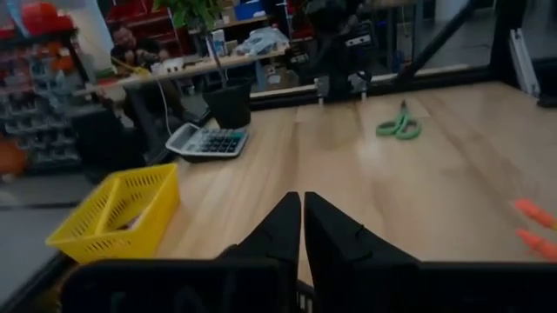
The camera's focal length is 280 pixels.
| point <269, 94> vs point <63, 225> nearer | Point <63, 225> |
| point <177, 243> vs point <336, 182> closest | Point <177, 243> |
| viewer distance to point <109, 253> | 323mm |
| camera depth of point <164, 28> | 4679mm |
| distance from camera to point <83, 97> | 2362mm |
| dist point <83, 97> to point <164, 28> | 2871mm |
